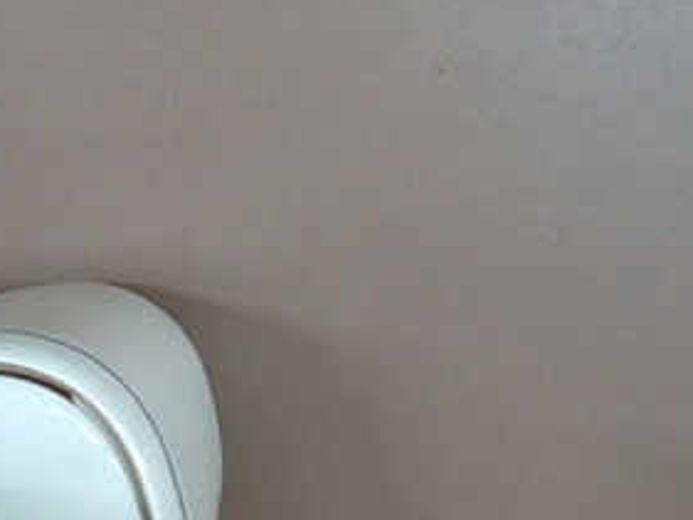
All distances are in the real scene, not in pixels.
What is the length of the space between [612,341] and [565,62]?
0.358 ft

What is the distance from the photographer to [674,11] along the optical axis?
0.366 meters

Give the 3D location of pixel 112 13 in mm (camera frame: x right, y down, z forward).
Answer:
(-90, -94, 360)

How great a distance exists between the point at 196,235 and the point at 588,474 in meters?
0.185

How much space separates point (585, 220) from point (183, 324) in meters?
0.162

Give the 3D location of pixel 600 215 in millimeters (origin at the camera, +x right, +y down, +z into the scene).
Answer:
(96, -17, 376)

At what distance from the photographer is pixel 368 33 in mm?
364

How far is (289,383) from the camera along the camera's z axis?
382mm

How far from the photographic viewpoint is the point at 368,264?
37.6 cm

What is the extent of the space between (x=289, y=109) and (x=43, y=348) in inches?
6.10

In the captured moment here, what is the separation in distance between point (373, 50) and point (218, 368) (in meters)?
0.138

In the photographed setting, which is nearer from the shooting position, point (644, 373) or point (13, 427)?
point (13, 427)

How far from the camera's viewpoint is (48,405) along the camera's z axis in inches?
9.48

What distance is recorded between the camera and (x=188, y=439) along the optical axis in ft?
0.988

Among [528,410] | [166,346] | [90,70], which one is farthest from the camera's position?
[528,410]

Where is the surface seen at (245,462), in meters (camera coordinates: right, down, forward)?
(-0.042, 0.083, 0.386)

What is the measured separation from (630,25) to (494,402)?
15.2 cm

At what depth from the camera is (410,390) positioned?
384mm

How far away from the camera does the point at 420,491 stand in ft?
1.279

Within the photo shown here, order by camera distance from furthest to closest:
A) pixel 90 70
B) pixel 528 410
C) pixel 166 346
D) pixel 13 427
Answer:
pixel 528 410, pixel 90 70, pixel 166 346, pixel 13 427

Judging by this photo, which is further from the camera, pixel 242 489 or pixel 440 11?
pixel 242 489

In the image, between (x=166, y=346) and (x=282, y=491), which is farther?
(x=282, y=491)

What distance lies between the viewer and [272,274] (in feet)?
1.232
